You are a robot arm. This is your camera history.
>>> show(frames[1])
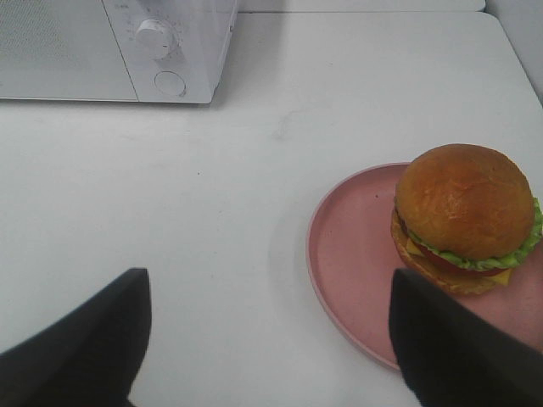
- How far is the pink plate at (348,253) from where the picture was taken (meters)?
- Around 0.388 m.
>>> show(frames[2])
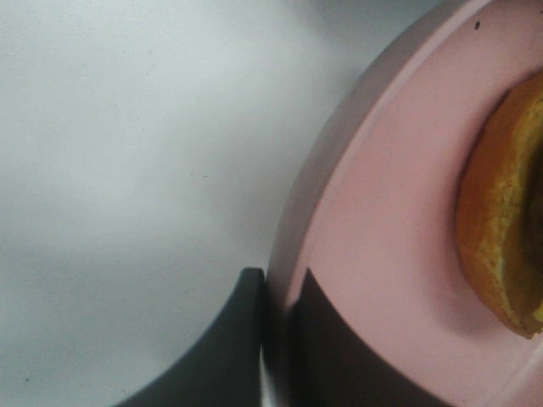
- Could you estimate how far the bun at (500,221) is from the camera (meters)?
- It's 0.132 m away.
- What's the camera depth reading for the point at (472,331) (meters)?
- Roughly 0.156 m.
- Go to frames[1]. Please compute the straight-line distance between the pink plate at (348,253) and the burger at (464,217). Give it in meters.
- 0.114 m or so.
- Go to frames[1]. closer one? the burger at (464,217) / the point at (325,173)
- The closer one is the burger at (464,217).
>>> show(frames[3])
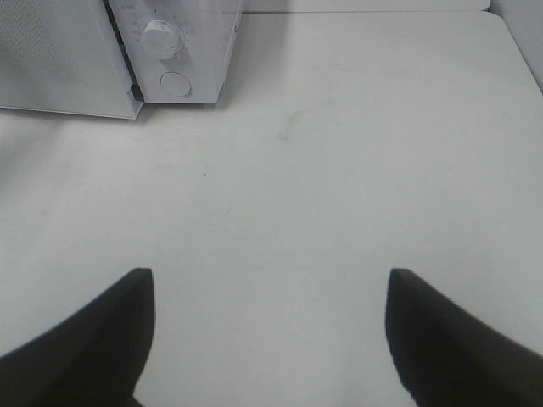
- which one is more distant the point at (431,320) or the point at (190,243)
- That's the point at (190,243).
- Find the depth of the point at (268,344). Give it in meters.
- 0.341 m.
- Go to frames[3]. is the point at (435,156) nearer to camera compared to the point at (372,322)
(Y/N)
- N
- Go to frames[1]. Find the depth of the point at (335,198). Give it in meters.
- Roughly 0.413 m from the viewpoint.
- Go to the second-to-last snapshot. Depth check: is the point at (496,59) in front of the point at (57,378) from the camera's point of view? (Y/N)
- Y
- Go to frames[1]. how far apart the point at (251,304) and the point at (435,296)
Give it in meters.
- Roughly 0.280 m in a straight line.
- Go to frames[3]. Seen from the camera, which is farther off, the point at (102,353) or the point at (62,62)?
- I'd go with the point at (62,62).
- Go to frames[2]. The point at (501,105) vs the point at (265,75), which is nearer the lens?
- the point at (501,105)
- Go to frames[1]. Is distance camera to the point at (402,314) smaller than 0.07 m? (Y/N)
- N
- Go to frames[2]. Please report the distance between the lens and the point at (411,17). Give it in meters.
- Somewhere near 0.247 m.
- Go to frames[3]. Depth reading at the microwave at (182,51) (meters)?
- Depth: 0.465 m.
